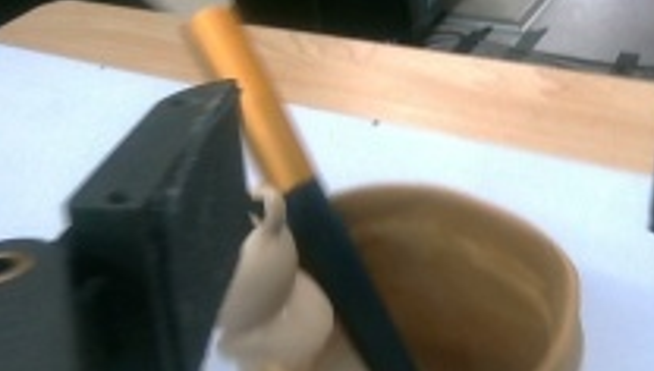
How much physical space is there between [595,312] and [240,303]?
138 millimetres

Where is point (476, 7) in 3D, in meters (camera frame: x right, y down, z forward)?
(0.441, -0.523, 1.951)

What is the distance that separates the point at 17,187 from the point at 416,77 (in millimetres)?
218

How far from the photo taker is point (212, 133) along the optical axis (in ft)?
0.30

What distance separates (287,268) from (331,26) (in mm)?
1503

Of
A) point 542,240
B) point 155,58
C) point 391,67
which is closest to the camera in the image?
point 542,240

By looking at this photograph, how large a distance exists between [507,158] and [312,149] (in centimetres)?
9.2

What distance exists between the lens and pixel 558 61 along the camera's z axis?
5.345 feet

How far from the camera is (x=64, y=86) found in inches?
17.03

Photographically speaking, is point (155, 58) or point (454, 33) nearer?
point (155, 58)

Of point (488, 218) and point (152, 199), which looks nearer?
point (152, 199)

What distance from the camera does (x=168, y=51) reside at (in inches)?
18.98

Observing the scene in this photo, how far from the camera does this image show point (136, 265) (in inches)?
2.97

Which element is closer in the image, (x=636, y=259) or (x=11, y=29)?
(x=636, y=259)

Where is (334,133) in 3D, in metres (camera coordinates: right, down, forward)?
(0.005, -0.025, 0.333)

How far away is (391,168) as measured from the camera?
11.96 inches

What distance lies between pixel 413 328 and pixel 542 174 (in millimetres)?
112

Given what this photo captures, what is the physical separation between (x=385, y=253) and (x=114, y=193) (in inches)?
4.66

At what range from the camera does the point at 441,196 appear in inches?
6.76

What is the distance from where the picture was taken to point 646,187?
26.2cm

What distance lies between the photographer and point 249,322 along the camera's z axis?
142 millimetres

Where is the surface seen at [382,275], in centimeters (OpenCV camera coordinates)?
(1.6, 2.5, 19.1)

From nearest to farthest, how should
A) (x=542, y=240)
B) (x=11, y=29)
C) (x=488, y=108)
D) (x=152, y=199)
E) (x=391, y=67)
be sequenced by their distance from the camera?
1. (x=152, y=199)
2. (x=542, y=240)
3. (x=488, y=108)
4. (x=391, y=67)
5. (x=11, y=29)
